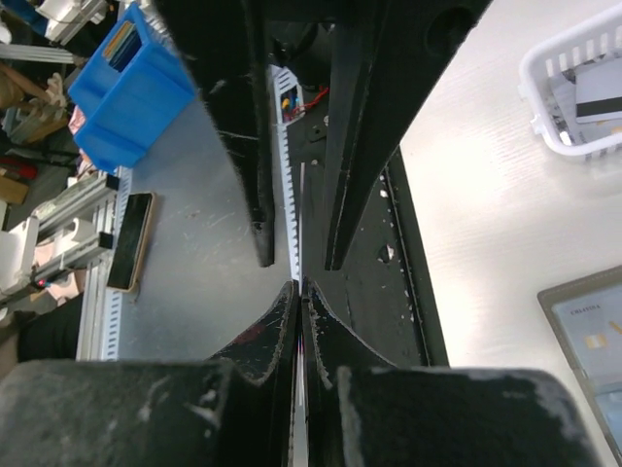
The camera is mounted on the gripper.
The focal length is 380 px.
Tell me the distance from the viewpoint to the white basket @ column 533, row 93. 29.7 cm
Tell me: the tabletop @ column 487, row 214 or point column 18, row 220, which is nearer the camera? the tabletop @ column 487, row 214
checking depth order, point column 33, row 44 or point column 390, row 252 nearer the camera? point column 390, row 252
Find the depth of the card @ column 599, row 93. 30.0 cm
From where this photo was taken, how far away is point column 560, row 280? 28.9 cm
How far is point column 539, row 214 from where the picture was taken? 30.9 cm
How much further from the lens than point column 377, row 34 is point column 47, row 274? 67.7 cm
